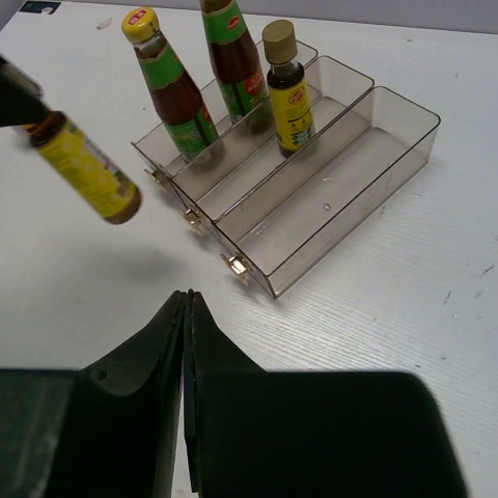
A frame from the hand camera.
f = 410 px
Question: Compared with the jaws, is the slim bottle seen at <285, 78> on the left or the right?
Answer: right

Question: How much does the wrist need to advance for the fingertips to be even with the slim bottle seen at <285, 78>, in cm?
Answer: 28.9

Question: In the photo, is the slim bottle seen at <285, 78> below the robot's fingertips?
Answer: no

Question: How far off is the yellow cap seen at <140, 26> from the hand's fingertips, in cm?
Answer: 30.1

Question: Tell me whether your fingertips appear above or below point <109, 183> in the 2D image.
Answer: below

